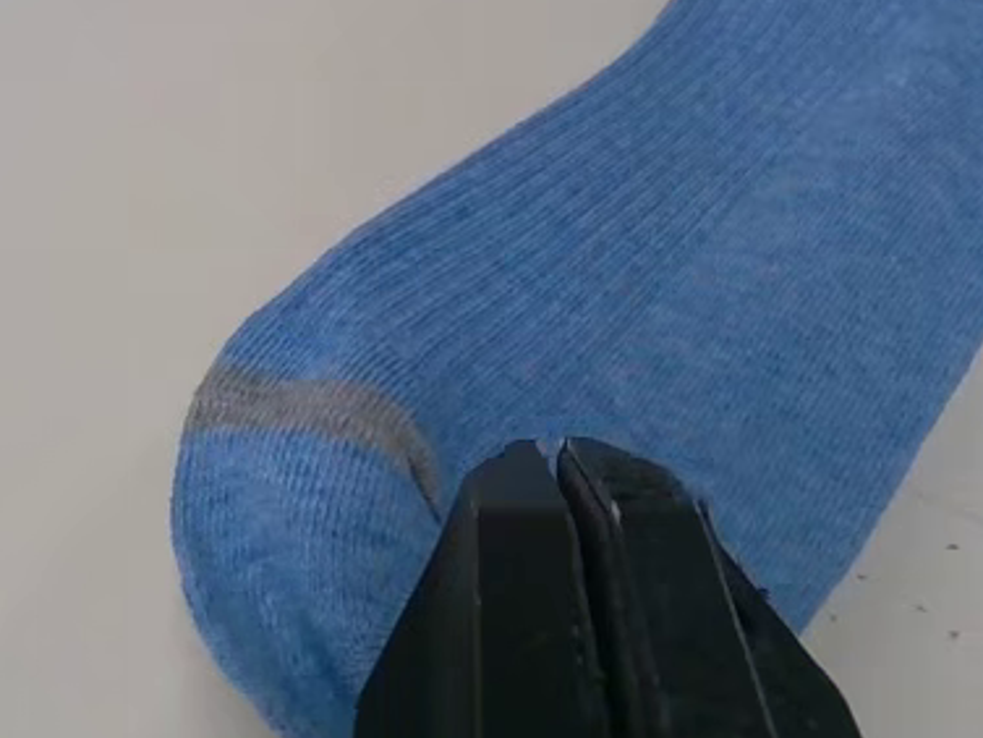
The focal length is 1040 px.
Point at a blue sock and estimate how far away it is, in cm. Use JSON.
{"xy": [733, 268], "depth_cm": 13.9}
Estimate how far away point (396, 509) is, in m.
0.100
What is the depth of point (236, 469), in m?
0.103
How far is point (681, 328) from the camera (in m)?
0.134
